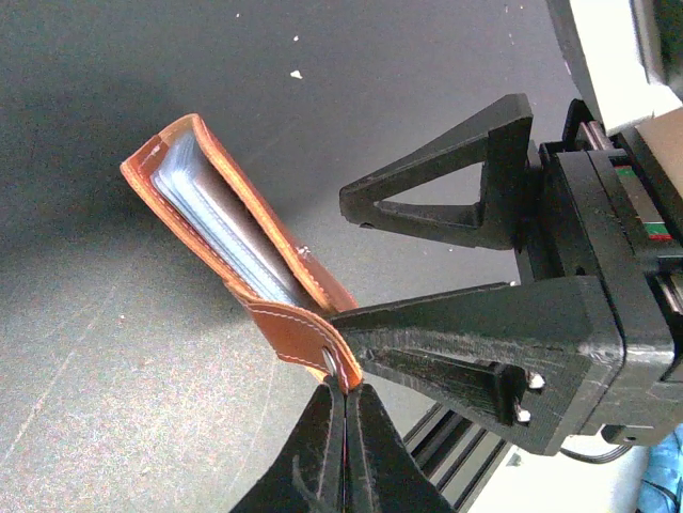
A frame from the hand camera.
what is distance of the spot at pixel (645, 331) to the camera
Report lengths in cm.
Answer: ~8.6 cm
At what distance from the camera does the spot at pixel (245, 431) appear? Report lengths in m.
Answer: ~0.191 m
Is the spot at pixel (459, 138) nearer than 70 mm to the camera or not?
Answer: no
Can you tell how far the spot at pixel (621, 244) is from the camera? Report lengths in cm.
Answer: ~10.1 cm
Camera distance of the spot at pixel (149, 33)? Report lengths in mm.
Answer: ~161 mm
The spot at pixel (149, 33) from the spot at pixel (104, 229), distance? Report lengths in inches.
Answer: ~3.1 in
